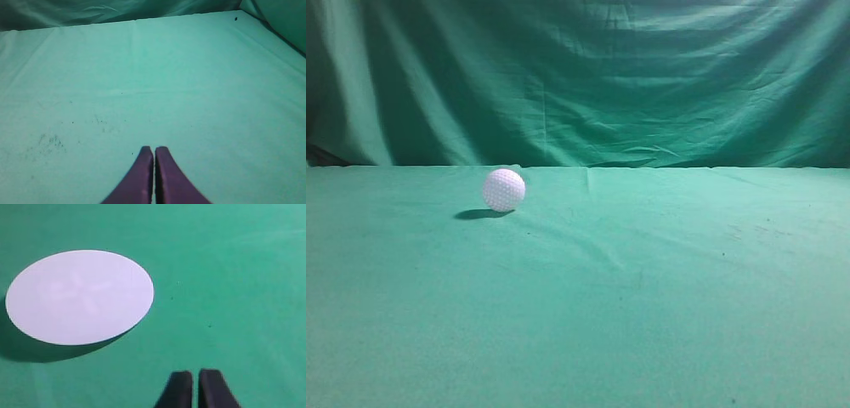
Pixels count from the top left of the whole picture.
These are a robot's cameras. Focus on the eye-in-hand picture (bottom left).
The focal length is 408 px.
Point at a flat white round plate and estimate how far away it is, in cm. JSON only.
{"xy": [80, 296], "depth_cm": 33.9}
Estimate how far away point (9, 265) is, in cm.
39.3
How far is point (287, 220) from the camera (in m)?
0.422
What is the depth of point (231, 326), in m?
0.310
